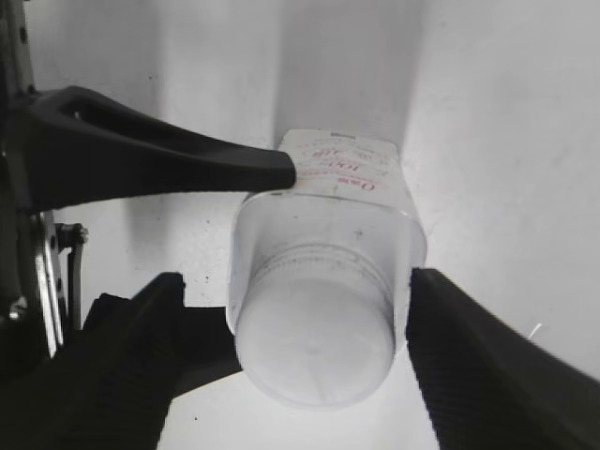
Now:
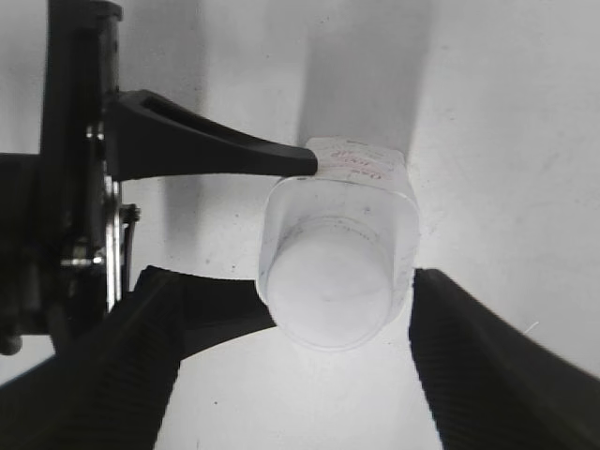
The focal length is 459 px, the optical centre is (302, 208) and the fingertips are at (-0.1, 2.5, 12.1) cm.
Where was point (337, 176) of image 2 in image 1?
[321, 189]
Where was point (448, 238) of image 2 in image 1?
[445, 242]
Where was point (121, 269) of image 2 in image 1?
[62, 307]
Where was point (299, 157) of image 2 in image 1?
[271, 167]
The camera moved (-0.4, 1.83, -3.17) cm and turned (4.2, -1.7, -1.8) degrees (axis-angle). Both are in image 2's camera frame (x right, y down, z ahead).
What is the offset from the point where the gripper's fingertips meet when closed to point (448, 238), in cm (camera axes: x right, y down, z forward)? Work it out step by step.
In image 1: (445, 242)
Lens distortion: small
Corrected for the turn = (445, 242) rotated by (-4.2, 1.7, 1.8) degrees = (460, 281)
Disparity in y = 281 − 238 = 43 px
Pixels from centre = 281 − 208 = 73 px
Depth = (focal length × move down − pixels from centre × move ahead) / disparity = (459 × 1.83 − 73 × (-3.17)) / 43 = (839.97 − (-231.41)) / 43 = 1071.38 / 43 = 24.9 cm
Right of the camera = (x − centre x) × depth / focal length = (448 − 302) × 24.9 / 459 = 7.9 cm
Down from the camera = (y − centre y) × depth / focal length = (238 − 208) × 24.9 / 459 = 1.6 cm
Offset = (right, down, depth) − fingertips = (7.9, 1.6, 24.9) − (-0.1, 2.5, 12.1) = (8.0, -0.9, 12.8) cm
Between the fingers? no
